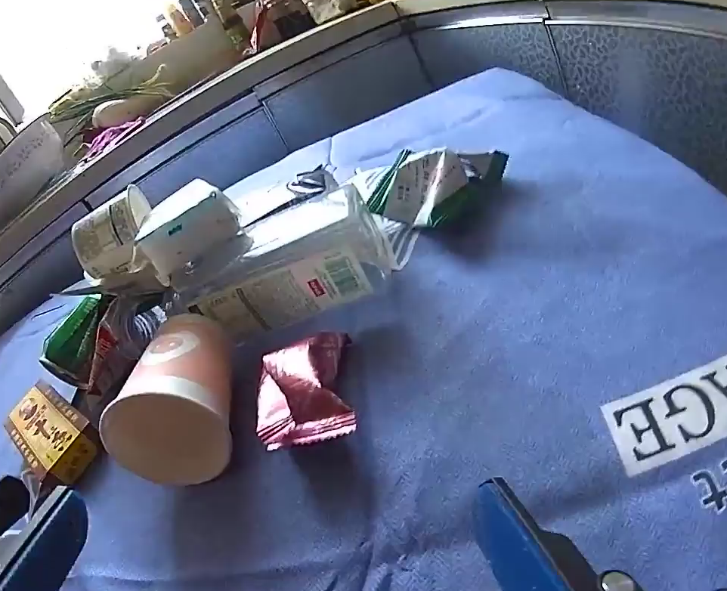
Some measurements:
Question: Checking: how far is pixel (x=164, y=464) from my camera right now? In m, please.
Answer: About 0.232 m.

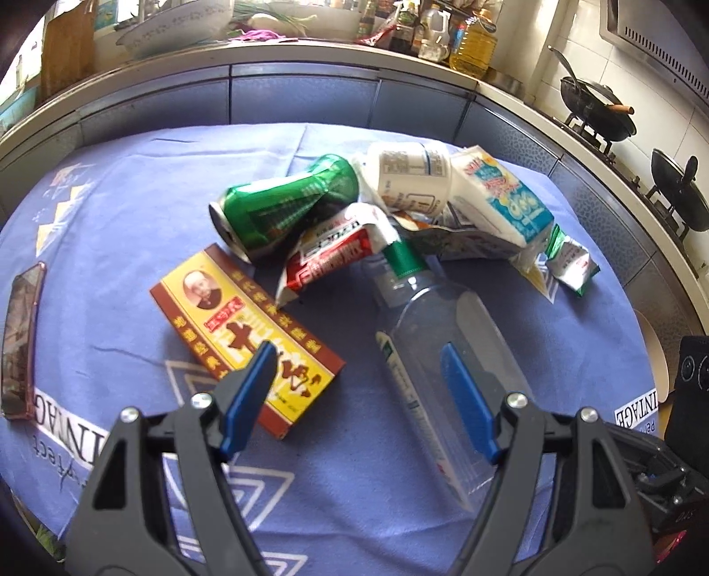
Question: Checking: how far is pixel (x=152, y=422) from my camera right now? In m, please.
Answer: About 0.062 m.

